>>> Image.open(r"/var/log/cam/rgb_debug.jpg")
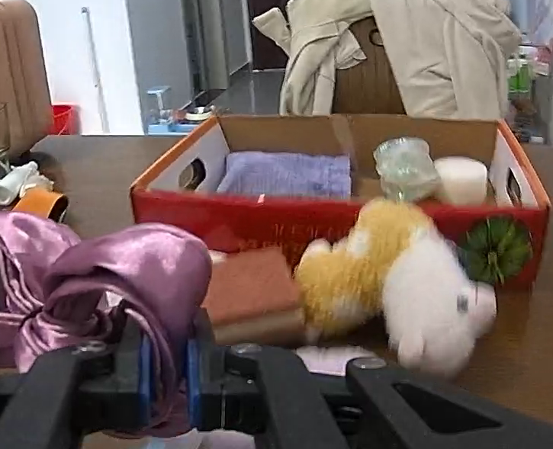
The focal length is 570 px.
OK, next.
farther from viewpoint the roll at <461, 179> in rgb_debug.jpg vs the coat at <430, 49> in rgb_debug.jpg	The coat
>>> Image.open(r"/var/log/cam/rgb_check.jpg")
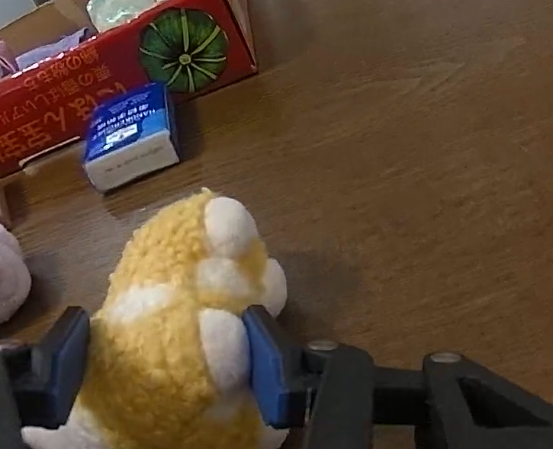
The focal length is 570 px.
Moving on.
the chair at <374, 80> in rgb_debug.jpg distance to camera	47.3 inches
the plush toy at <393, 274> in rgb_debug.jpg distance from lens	12.9 inches
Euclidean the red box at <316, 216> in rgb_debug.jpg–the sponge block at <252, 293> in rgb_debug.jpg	3.3 inches
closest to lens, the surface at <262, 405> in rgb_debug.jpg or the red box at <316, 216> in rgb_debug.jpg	The surface at <262, 405> in rgb_debug.jpg
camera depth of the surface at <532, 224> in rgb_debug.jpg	15.0 inches
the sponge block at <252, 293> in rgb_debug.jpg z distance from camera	14.3 inches
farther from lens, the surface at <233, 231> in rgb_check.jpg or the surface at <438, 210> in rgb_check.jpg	The surface at <438, 210> in rgb_check.jpg
